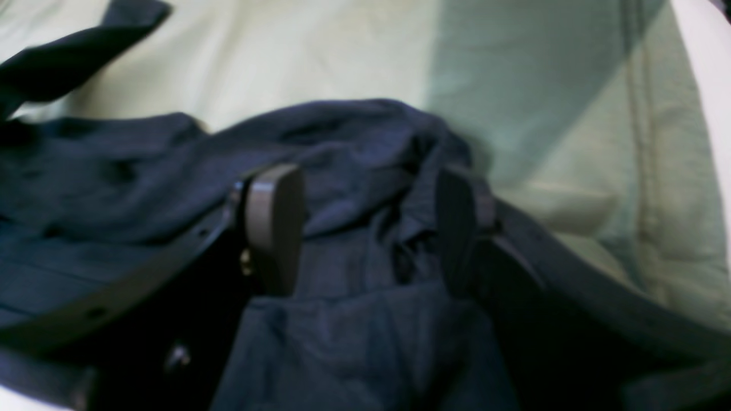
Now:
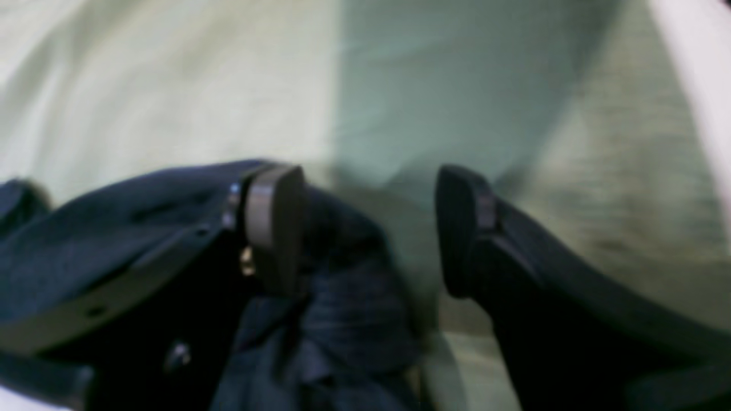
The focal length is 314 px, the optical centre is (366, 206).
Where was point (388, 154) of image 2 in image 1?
[466, 109]
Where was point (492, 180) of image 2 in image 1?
[542, 131]
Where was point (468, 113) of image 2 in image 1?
[527, 86]
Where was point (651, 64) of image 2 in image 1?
[664, 63]
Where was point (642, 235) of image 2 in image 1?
[650, 173]
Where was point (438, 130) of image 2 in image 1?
[504, 96]
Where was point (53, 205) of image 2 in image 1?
[210, 132]
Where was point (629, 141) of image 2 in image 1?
[644, 112]
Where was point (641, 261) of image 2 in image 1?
[648, 190]
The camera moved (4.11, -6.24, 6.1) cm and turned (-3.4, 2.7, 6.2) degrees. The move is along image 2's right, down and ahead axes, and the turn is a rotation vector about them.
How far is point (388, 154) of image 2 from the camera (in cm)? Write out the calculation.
Same point in image 1: (466, 109)
Lens distortion: small
With the camera's turn undone = (466, 109) rotated by (3.4, -2.7, -6.2) degrees = (440, 80)
Disparity in y = 80 - 154 = -74 px
Pixels from centre = 80 - 206 = -126 px
Depth = (focal length * move down - pixels from centre * move ahead) / disparity = (314 * (-6.24) - (-126) * 6.1) / (-74) = (-1959.36 - (-768.6)) / (-74) = -1190.76 / (-74) = 16.1 cm
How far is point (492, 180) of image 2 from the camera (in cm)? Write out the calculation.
Same point in image 1: (542, 131)
Lens distortion: small
With the camera's turn undone = (542, 131) rotated by (3.4, -2.7, -6.2) degrees = (516, 95)
Disparity in y = 95 - 180 = -85 px
Pixels from centre = 95 - 206 = -111 px
Depth = (focal length * move down - pixels from centre * move ahead) / disparity = (314 * (-6.24) - (-111) * 6.1) / (-85) = (-1959.36 - (-677.1)) / (-85) = -1282.26 / (-85) = 15.1 cm
